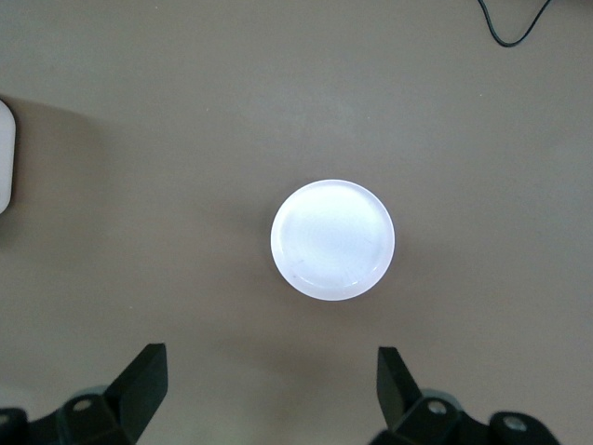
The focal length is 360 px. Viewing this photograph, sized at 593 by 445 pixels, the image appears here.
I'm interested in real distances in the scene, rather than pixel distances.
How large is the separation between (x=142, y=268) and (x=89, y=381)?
0.235 metres

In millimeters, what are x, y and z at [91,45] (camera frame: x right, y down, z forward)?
(-311, -269, 545)

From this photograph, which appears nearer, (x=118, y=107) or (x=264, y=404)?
(x=118, y=107)

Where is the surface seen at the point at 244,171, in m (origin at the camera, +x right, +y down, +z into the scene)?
(-0.080, -0.078, 0.554)

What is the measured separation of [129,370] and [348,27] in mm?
525

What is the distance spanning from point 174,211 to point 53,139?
0.738 ft

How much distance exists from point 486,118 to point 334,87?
0.223 metres

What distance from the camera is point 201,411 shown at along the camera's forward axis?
0.619 meters

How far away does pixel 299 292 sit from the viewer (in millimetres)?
575

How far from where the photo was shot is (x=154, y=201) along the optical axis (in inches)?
22.56

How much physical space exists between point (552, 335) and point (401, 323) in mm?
232

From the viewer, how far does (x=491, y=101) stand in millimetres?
510

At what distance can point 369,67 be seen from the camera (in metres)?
0.517

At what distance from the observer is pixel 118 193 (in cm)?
57.6

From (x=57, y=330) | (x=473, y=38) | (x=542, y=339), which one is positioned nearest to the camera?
(x=473, y=38)

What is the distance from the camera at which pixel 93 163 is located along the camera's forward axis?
57.2cm

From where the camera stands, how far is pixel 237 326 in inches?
23.30

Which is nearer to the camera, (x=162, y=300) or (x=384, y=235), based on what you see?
(x=384, y=235)

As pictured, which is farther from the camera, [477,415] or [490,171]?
[477,415]

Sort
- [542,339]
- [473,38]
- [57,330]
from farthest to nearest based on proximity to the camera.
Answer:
[57,330] → [542,339] → [473,38]

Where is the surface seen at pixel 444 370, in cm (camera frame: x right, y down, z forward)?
(23.8, 23.7, 57.2)

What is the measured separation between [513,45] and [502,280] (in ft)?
1.115

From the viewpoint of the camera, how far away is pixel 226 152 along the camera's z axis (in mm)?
552
